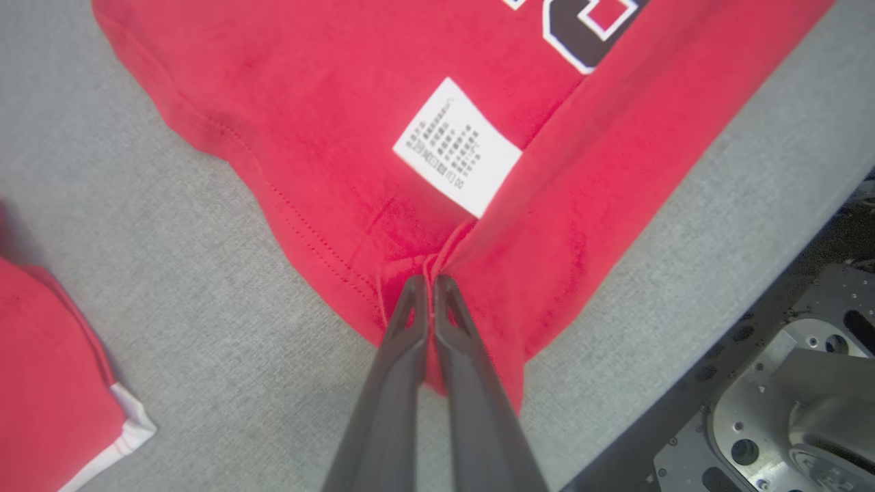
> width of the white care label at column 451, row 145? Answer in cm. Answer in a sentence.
The white care label at column 451, row 145 measures 4 centimetres across.
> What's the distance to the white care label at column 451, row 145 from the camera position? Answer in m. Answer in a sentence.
In this image, the depth of the white care label at column 451, row 145 is roughly 0.13 metres.
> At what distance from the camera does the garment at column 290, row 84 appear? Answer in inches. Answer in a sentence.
The distance between the lens and the garment at column 290, row 84 is 6 inches.
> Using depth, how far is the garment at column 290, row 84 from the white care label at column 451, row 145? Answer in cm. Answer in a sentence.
The straight-line distance between the garment at column 290, row 84 and the white care label at column 451, row 145 is 7 centimetres.
